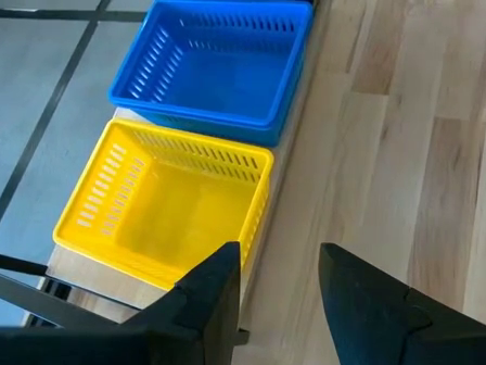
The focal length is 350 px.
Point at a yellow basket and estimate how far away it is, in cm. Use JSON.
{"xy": [170, 194], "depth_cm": 33.6}
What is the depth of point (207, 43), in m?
0.367
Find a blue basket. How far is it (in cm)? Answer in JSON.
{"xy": [212, 68], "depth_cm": 36.9}
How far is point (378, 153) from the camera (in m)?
0.333
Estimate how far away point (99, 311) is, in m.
0.355
